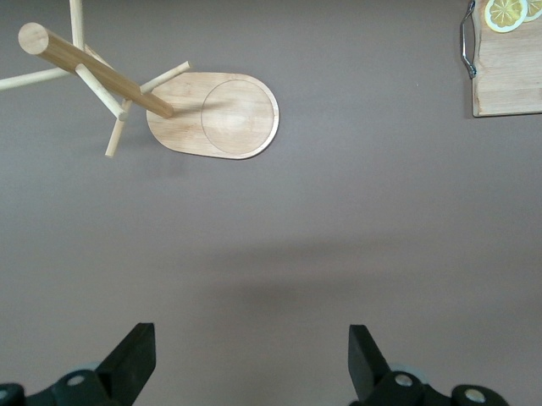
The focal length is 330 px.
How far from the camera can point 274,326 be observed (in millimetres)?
569

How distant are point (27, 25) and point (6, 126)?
40.2 cm

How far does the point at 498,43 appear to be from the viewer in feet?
1.624

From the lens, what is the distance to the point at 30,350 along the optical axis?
23.38 inches

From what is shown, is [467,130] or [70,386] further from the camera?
[467,130]

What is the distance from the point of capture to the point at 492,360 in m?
0.557

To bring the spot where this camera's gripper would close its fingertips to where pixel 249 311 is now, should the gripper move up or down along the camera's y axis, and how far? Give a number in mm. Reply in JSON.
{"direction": "down", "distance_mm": 120}

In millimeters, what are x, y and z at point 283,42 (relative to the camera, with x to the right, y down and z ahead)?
(16, -265, 528)

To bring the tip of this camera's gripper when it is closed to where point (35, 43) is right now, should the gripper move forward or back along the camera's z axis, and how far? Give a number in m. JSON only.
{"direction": "forward", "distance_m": 0.096}

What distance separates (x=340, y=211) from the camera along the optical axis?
1.795 ft

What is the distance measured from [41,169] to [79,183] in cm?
7.2

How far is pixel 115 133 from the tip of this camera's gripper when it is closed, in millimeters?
328

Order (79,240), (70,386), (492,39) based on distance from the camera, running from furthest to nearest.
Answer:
(79,240) > (492,39) > (70,386)

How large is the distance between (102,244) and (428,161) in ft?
1.869

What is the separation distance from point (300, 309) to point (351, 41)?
1.485ft

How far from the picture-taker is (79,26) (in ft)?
0.977

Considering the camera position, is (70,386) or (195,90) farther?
(195,90)

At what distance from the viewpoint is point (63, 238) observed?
0.573 meters

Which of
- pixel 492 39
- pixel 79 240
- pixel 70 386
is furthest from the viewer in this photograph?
pixel 79 240

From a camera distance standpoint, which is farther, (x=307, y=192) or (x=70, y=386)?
(x=307, y=192)

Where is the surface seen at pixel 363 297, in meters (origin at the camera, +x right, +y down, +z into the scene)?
(0.153, 0.155, 0.557)

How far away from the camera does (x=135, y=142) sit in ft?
1.816

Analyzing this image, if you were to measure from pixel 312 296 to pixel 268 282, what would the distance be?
7.9cm

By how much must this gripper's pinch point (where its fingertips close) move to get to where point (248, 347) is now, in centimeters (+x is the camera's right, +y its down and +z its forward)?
(-3.4, 18.5, 41.0)

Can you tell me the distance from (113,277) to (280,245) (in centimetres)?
30.1

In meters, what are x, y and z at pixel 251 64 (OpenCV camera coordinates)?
(-0.037, -0.232, 0.533)

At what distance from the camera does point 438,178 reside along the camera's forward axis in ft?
1.755
